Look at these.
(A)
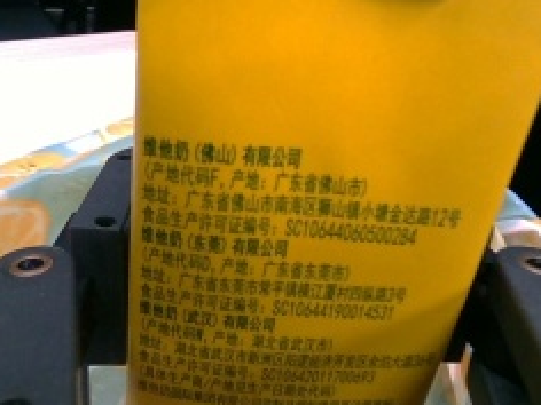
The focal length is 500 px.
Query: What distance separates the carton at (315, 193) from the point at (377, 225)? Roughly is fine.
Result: Approximately 1 cm.
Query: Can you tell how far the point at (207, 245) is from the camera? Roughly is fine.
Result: Approximately 7 cm.
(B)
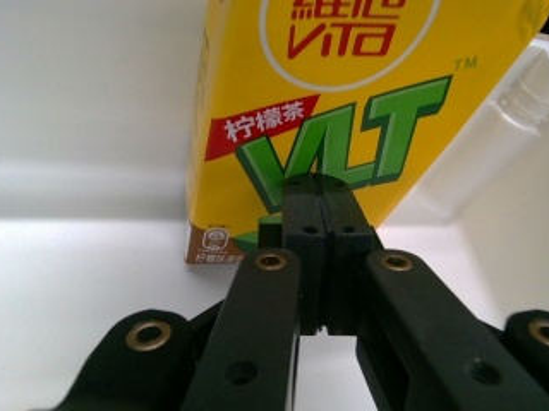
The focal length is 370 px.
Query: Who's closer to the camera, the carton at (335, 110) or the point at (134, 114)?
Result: The carton at (335, 110).
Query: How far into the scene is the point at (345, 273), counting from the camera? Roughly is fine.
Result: Approximately 8 cm.
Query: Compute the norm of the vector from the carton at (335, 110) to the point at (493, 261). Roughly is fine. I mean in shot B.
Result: Approximately 11 cm.
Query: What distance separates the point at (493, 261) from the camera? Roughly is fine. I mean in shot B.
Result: Approximately 16 cm.
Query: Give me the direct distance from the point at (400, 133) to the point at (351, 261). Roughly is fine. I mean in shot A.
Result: Approximately 2 cm.
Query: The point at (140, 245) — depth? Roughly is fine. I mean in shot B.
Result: Approximately 14 cm.
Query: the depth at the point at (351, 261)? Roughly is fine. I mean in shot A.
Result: Approximately 7 cm.
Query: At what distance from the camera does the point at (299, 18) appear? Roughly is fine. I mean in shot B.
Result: Approximately 8 cm.
